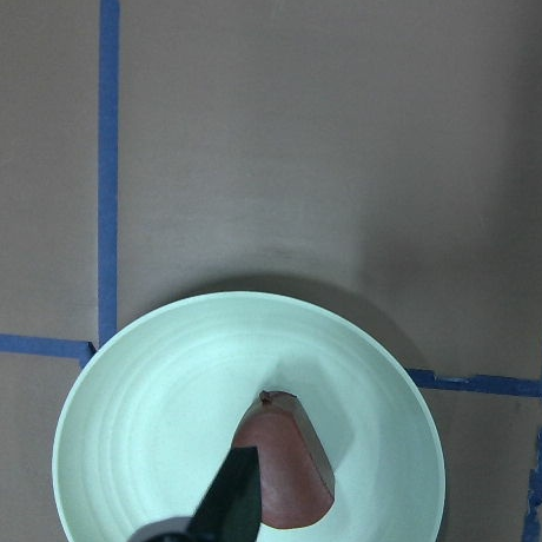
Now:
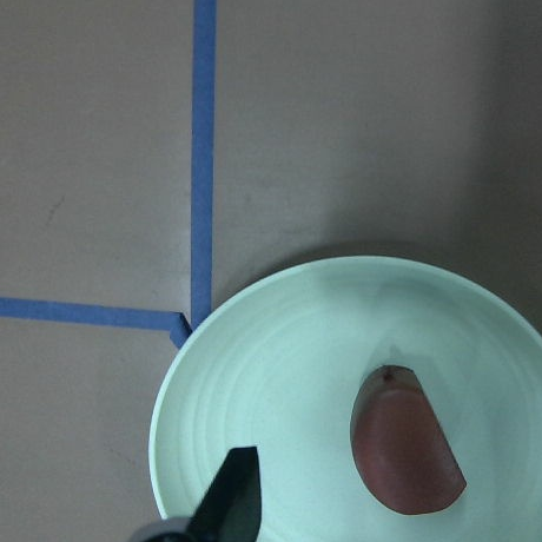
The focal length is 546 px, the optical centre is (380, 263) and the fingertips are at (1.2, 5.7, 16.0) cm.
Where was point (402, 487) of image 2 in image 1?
[275, 503]
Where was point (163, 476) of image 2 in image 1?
[67, 494]
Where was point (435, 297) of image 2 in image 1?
[315, 330]
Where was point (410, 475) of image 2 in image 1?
[283, 492]
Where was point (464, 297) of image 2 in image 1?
[336, 330]
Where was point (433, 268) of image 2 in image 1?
[308, 304]
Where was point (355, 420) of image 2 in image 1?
[235, 440]
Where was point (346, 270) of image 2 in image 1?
[234, 303]
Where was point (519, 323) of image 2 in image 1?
[383, 355]
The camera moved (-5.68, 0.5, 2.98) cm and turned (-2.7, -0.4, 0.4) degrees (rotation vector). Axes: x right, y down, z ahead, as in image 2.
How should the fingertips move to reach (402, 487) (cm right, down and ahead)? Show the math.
Match in image 1: (275, 503)
Lens distortion: small
With the camera's turn undone = (275, 503) rotated by (2.7, 0.4, -0.4) degrees = (282, 473)
Shift in x = 282 − 402 = -120 px
Pixels from centre = 282 − 380 = -98 px
Depth = (focal length × move right − pixels from centre × move ahead) / shift = (546 × (-5.68) − (-98) × 2.98) / (-120) = (-3101.28 − (-292.04)) / (-120) = -2809.24 / (-120) = 23.4 cm
Right of the camera = (x − centre x) × depth / focal length = (402 − 380) × 23.4 / 546 = 0.9 cm
Down from the camera = (y − centre y) × depth / focal length = (487 − 263) × 23.4 / 546 = 9.6 cm
Offset = (right, down, depth) − fingertips = (0.9, 9.6, 23.4) − (1.2, 5.7, 16.0) = (-0.3, 3.9, 7.4) cm
Between the fingers? no
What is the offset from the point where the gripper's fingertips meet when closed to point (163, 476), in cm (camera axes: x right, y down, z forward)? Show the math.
Match in image 1: (67, 494)
Lens distortion: small
With the camera's turn undone = (67, 494) rotated by (2.7, 0.4, -0.4) degrees = (79, 466)
Shift in x = 79 − 163 = -84 px
Pixels from centre = 79 − 380 = -301 px
Depth = (focal length × move right − pixels from centre × move ahead) / shift = (546 × (-5.68) − (-301) × 2.98) / (-84) = (-3101.28 − (-896.98)) / (-84) = -2204.3 / (-84) = 26.2 cm
Right of the camera = (x − centre x) × depth / focal length = (163 − 380) × 26.2 / 546 = -10.4 cm
Down from the camera = (y − centre y) × depth / focal length = (476 − 263) × 26.2 / 546 = 10.2 cm
Offset = (right, down, depth) − fingertips = (-10.4, 10.2, 26.2) − (1.2, 5.7, 16.0) = (-11.6, 4.5, 10.2) cm
Between the fingers? no
